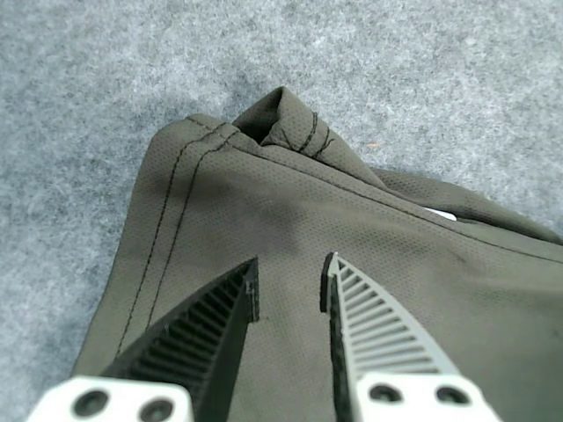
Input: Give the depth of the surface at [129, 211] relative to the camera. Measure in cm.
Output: 14.5 centimeters
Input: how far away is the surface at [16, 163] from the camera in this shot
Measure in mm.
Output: 145 millimeters
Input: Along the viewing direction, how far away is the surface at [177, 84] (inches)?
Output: 5.9 inches
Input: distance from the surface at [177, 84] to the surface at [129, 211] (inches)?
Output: 2.0 inches
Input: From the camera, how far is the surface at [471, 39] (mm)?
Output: 163 millimeters
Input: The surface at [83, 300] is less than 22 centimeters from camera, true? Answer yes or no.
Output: yes
